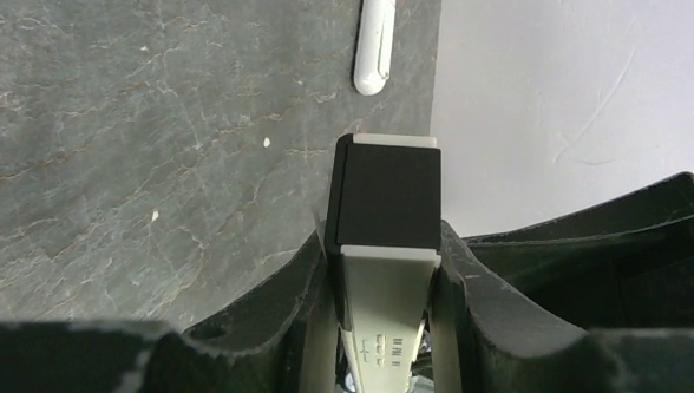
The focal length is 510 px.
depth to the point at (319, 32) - 14 inches.
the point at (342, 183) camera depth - 4 inches.
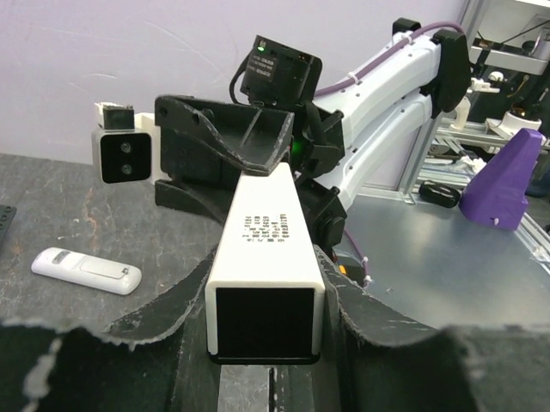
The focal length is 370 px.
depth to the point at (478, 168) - 40 inches.
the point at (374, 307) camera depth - 3 inches.
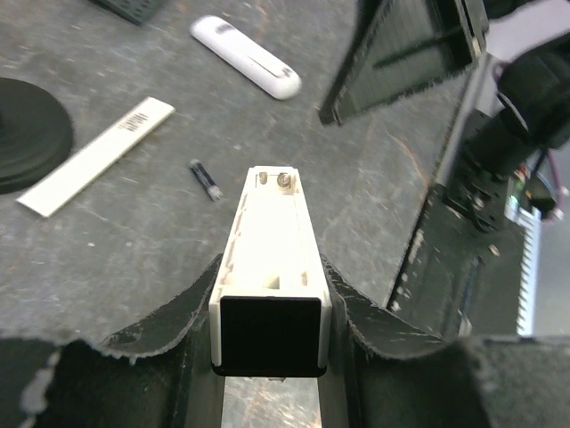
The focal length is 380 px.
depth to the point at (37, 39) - 15 inches.
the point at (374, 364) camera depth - 2 inches.
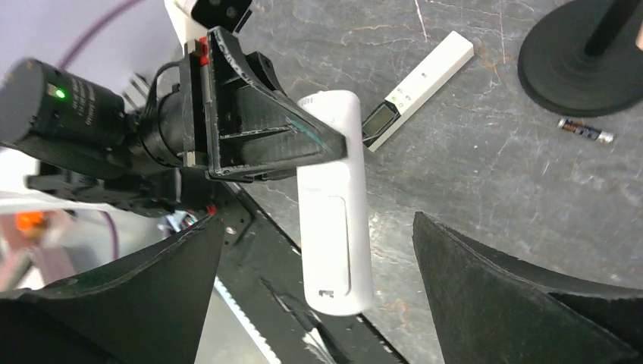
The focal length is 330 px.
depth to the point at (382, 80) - 16 inches.
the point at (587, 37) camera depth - 12 inches.
